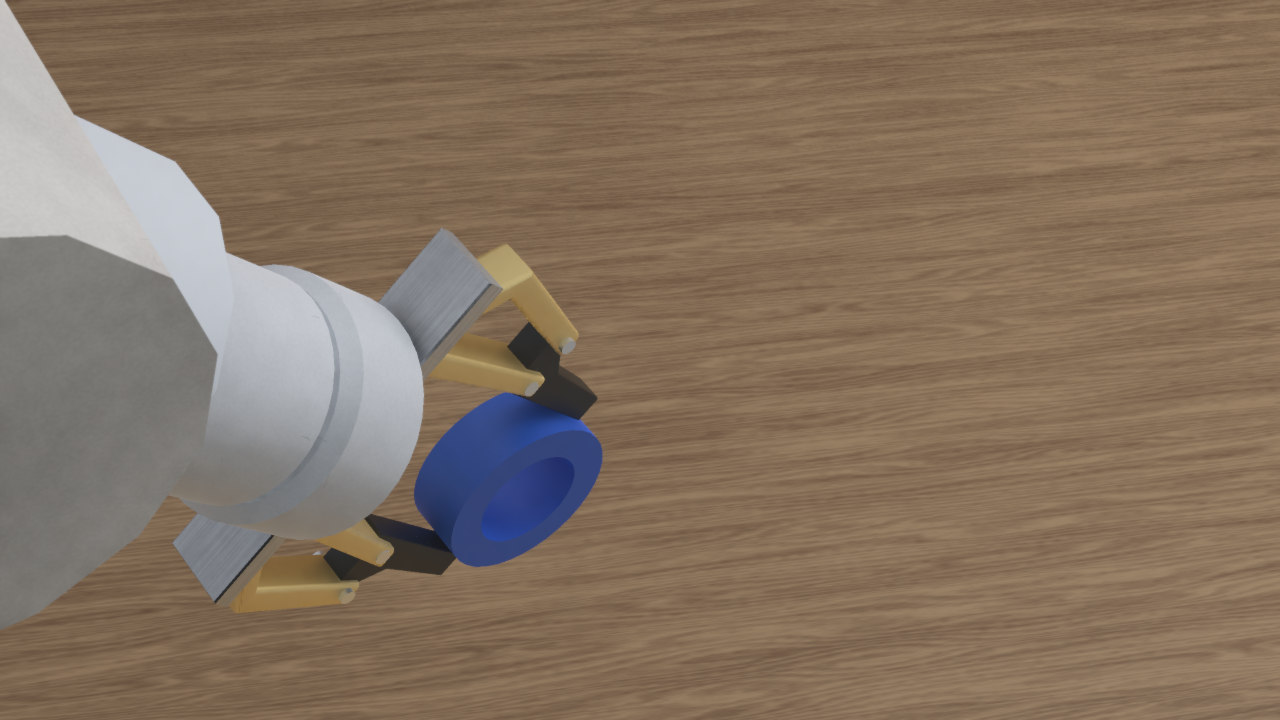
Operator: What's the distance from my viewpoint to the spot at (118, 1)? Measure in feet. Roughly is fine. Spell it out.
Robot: seven feet
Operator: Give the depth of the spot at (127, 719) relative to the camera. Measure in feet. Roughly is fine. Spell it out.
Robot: five feet
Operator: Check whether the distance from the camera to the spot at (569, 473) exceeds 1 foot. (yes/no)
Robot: yes
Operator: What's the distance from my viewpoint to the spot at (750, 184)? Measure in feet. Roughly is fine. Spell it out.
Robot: seven feet
